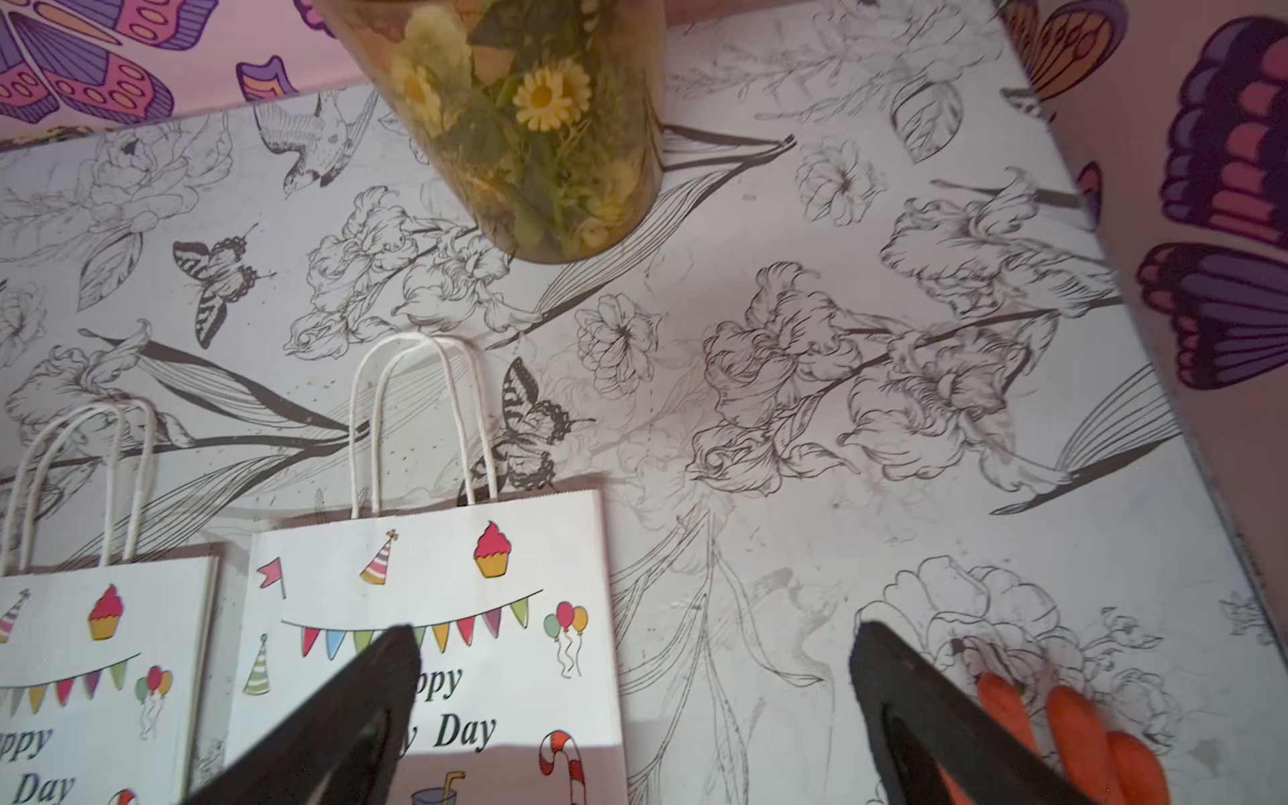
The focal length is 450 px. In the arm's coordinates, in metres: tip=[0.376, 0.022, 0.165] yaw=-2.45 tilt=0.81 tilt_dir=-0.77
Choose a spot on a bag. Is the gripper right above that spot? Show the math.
Bag: pixel (494, 574)
Where the gripper would land: (667, 601)
Error right in the image ≈ -0.097 m
Error up in the image ≈ 0.011 m
Image right, in the arm's axes = (cos(yaw), sin(yaw)) = (cos(-2.45), sin(-2.45)) = (-0.770, -0.638)
Image up, in the arm's axes = (-sin(yaw), cos(yaw)) = (0.638, -0.770)
Move = error right × image right + error up × image up = -0.097 × (-0.770, -0.638) + 0.011 × (0.638, -0.770) = (0.082, 0.053) m
Target = tip + move = (0.376, 0.022) + (0.082, 0.053) = (0.458, 0.075) m
Distance to move = √(0.082² + 0.053²) = 0.098 m
Lined up (within 0.02 m)? 0.098 ≥ 0.02, so no
